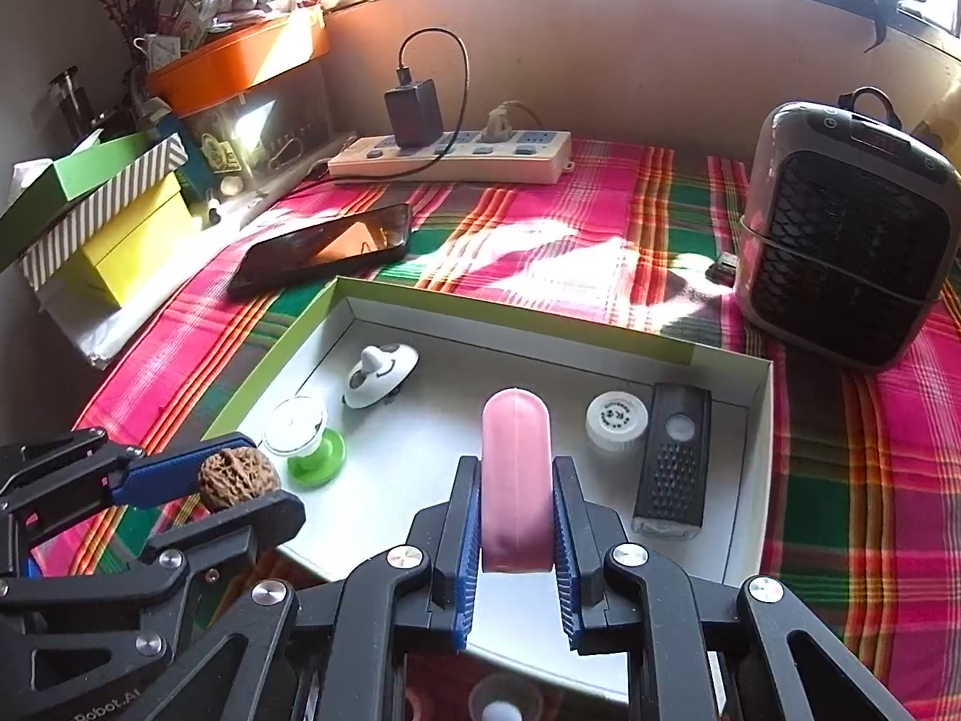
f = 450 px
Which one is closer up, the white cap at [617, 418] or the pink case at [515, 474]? The pink case
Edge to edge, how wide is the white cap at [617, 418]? Roughly 2.7 cm
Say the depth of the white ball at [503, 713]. Roughly 10.5 cm
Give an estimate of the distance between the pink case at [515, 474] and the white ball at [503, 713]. Roughly 8.0 cm
